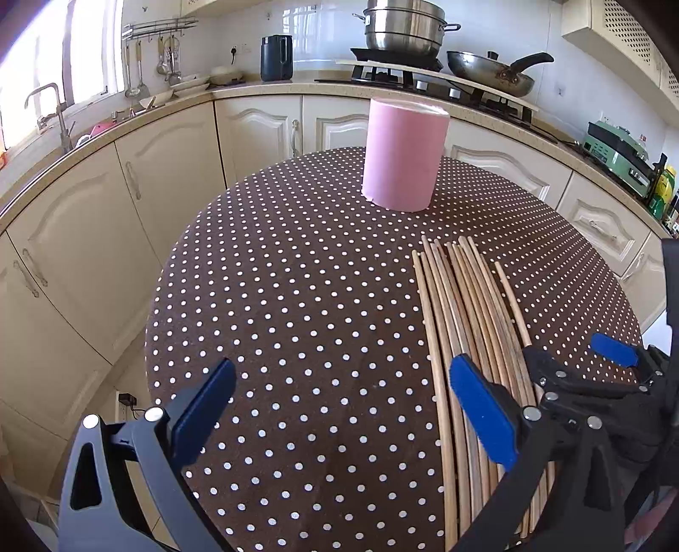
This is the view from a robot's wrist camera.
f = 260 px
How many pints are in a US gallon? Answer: 8 pints
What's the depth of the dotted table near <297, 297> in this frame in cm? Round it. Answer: 18
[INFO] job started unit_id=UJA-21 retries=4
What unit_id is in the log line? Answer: UJA-21
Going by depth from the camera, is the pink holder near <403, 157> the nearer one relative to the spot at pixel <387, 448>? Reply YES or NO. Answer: NO
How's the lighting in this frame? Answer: It's brightly lit, with the window at the upper left blown out.
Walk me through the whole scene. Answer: A round table with a brown and white polka-dot cover stands in a kitchen, holding a pink cylindrical container and a bunch of thin wooden sticks. Dark gripper parts with blue pads reach in from the lower left and right. Behind the table are cream cabinets, a counter with a sink, and a stove with a steel pot and a pan on it.
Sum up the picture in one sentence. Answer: Robot grippers are at a polka-dot table in a kitchen, with wooden sticks and a pink container on top.
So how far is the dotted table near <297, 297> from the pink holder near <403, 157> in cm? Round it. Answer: 16
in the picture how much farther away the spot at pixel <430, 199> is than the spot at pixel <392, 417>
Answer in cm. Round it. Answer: 15
